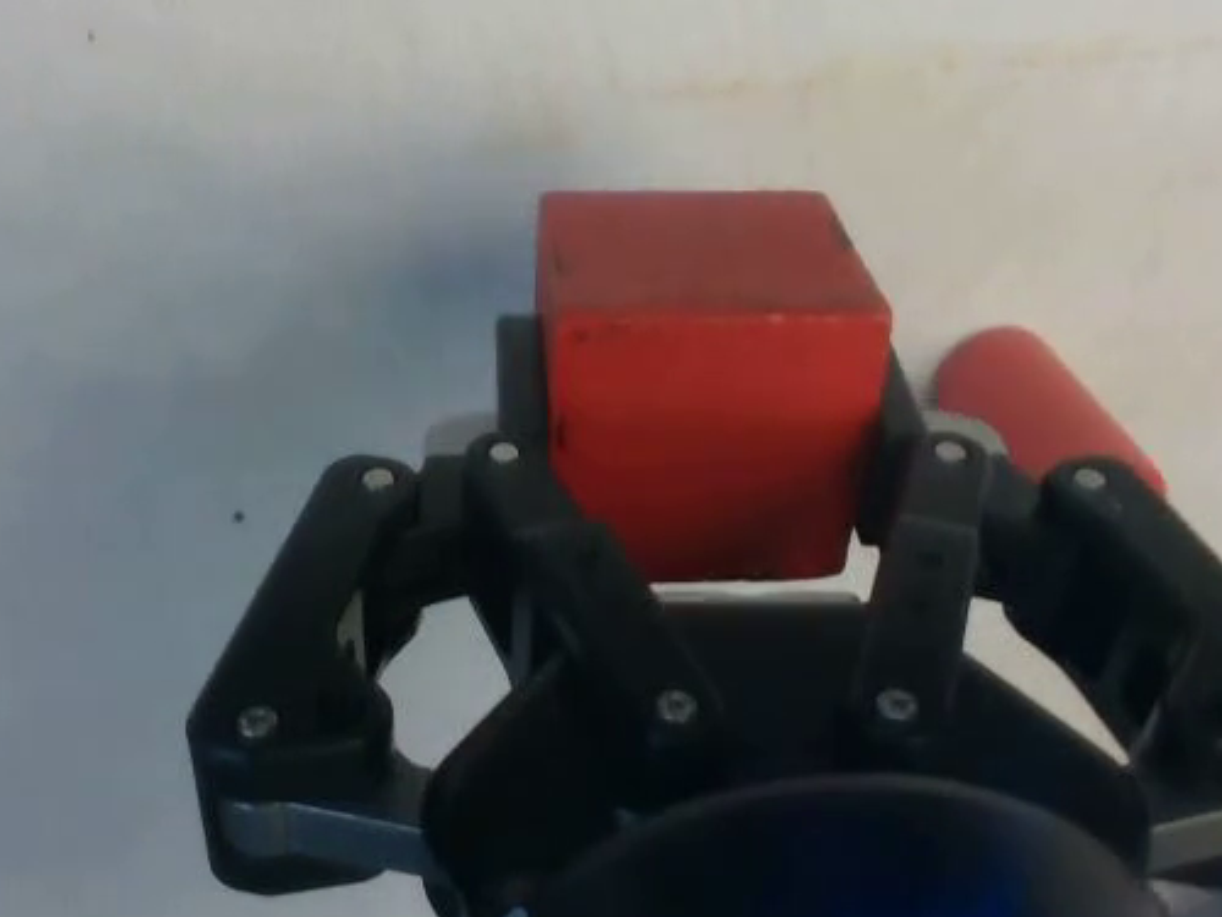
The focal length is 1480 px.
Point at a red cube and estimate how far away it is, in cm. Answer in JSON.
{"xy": [709, 380], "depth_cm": 19.0}
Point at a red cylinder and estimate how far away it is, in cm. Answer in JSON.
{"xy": [1037, 402], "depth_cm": 32.4}
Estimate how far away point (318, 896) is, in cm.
43.9
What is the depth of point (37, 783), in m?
0.40
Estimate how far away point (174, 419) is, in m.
0.34
